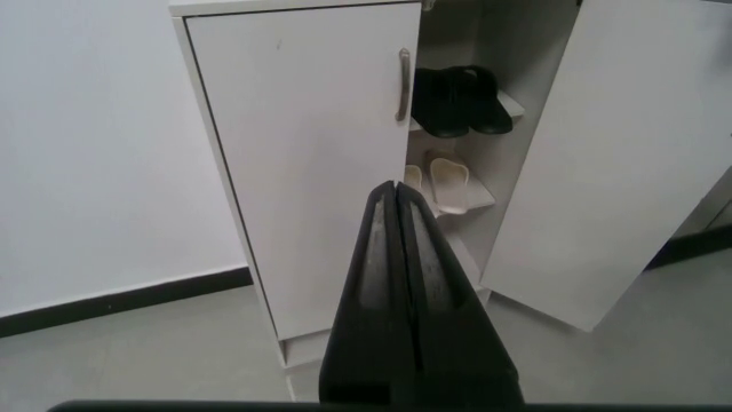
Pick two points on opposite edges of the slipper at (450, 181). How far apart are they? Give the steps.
True size ≈ 6.9 cm
Edge pixels: (431, 181), (467, 181)
Size in the image = 467 - 431 = 36 px
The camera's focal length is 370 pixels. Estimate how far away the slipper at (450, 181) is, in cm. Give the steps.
Depth = focal length * true size / size in the image = 370 * 6.9 / 36 = 70.9 cm
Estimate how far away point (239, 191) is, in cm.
43.7
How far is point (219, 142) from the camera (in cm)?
39.3
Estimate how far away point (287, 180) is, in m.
0.45
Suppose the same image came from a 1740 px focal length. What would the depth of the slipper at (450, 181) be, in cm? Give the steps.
Depth = focal length * true size / size in the image = 1740 * 6.9 / 36 = 333.5 cm
